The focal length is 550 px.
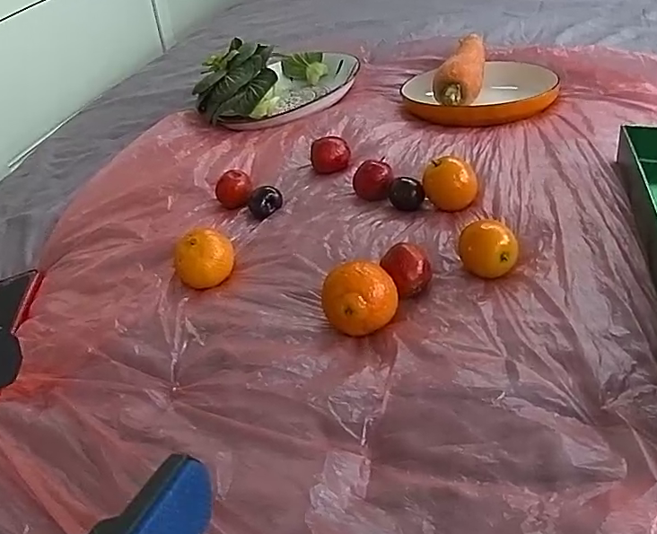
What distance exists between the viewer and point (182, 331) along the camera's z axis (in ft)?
1.151

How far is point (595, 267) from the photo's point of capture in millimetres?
311

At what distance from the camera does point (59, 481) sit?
278mm

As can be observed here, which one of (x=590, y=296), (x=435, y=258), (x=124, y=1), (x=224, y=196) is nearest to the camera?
(x=590, y=296)

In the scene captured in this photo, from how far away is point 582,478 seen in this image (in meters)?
0.208

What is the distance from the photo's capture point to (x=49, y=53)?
1.123 meters

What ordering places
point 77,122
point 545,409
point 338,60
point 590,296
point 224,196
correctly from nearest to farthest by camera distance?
1. point 545,409
2. point 590,296
3. point 224,196
4. point 338,60
5. point 77,122

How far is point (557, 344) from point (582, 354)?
15 mm

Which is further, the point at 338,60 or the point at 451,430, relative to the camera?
the point at 338,60

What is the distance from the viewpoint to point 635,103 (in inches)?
18.55

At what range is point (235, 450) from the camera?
270mm

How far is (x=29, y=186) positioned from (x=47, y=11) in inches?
28.69

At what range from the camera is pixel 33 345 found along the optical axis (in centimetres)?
38.5

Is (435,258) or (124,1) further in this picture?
(124,1)

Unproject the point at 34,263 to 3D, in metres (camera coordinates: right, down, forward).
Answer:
(-0.299, -0.007, 0.501)

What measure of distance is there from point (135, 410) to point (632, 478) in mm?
268

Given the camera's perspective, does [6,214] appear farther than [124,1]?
No

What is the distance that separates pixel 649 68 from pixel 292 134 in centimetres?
38.5

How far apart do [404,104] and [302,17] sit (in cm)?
52.9

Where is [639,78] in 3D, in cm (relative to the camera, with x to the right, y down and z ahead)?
(32.0, -20.8, 49.6)

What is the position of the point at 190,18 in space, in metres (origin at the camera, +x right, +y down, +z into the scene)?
(-0.465, -0.777, 1.595)

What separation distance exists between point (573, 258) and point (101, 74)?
1331mm

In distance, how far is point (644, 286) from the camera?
0.956 feet
